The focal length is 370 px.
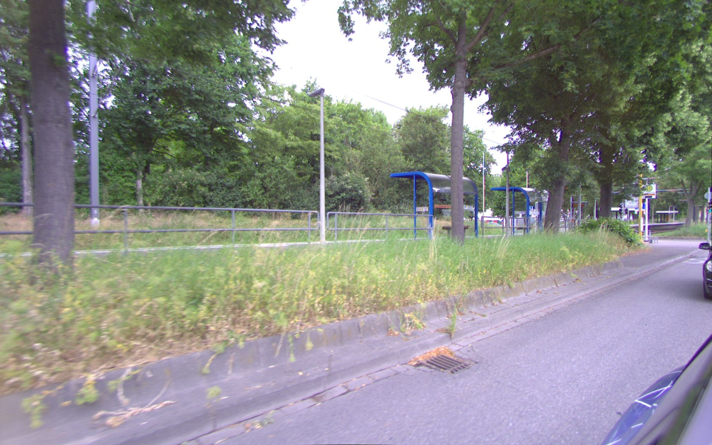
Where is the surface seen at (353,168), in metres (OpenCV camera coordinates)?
(0.19, -3.89, 30.05)

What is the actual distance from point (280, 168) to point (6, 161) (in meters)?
13.6

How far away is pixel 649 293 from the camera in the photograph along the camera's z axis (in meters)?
7.82

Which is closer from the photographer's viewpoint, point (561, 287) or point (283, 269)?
point (283, 269)

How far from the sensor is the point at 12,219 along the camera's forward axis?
15.4 metres

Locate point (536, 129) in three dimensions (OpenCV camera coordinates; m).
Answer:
(6.27, -2.87, 12.43)

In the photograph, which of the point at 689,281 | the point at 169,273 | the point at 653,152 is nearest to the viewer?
the point at 169,273

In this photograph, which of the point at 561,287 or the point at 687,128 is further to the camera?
the point at 687,128

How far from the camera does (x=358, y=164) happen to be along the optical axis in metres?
29.7

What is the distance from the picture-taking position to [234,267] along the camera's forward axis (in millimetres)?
4552

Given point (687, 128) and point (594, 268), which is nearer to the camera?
point (594, 268)

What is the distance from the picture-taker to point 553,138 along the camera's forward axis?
14.3 metres

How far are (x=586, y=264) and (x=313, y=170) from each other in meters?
21.3

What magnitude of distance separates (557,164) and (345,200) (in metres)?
14.8

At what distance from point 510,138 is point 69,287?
41.9ft

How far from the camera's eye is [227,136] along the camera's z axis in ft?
87.0

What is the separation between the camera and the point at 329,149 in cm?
3003

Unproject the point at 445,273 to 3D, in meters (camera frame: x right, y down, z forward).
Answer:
(1.58, 0.88, 6.13)

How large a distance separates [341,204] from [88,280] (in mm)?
22329

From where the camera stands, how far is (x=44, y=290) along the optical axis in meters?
4.24

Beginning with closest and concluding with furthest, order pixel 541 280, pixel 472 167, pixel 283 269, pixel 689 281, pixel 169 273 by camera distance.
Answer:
pixel 169 273 < pixel 283 269 < pixel 541 280 < pixel 689 281 < pixel 472 167

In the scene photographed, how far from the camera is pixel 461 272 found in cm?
634

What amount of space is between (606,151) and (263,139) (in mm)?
19297
